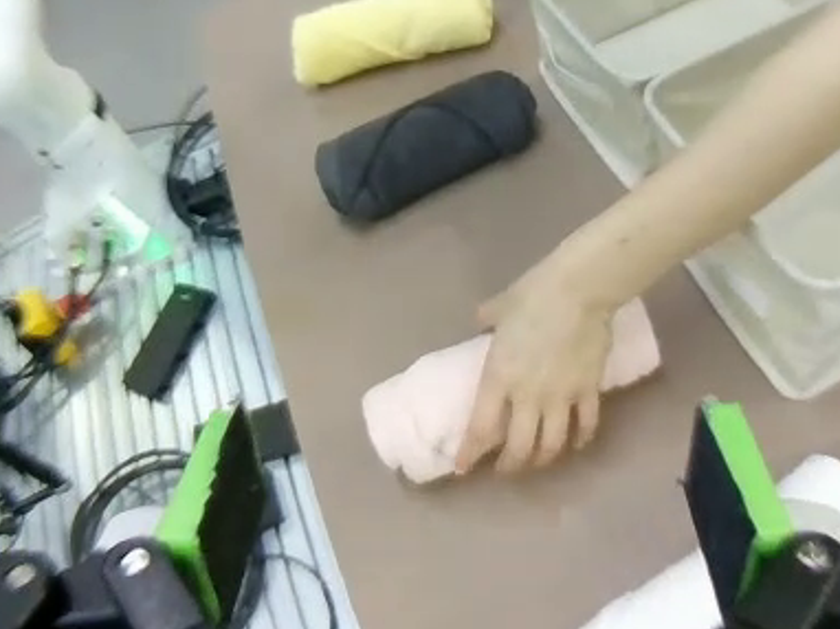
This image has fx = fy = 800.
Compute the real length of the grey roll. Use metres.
Roughly 0.208 metres.
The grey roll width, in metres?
Roughly 0.078 metres.
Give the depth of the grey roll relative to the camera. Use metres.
Roughly 0.715 metres.
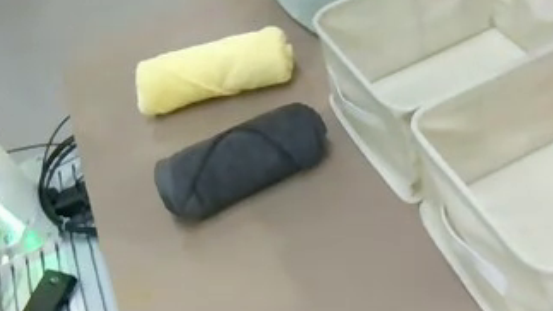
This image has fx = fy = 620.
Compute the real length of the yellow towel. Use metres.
Roughly 0.224 metres.
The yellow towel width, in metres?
Roughly 0.076 metres.
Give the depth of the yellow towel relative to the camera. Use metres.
Roughly 0.830 metres.
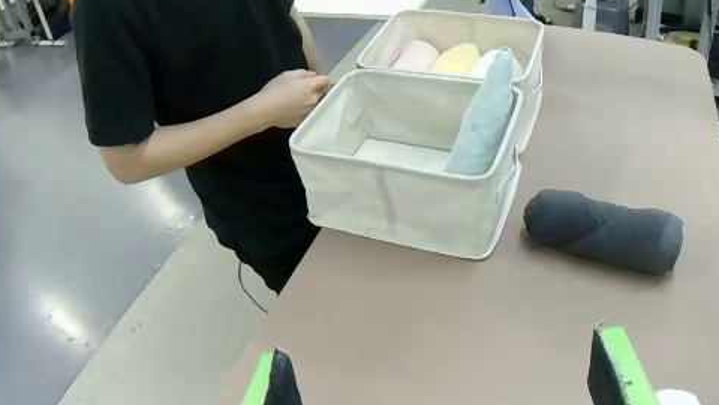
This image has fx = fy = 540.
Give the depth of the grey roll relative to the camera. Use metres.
Roughly 0.626 metres.
